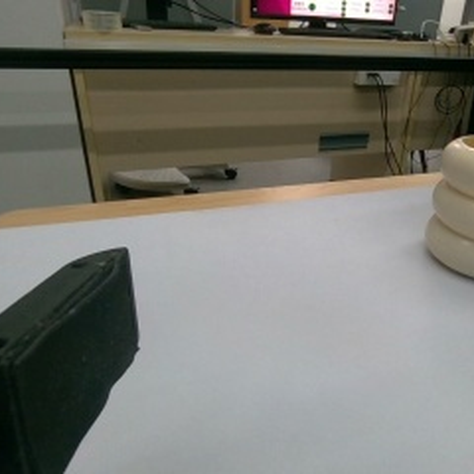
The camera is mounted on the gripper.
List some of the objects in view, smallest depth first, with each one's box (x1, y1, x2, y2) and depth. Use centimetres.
black keyboard: [122, 20, 217, 32], 140.0 cm
black keyboard: [278, 28, 393, 40], 163.4 cm
white office chair: [111, 166, 237, 194], 191.0 cm

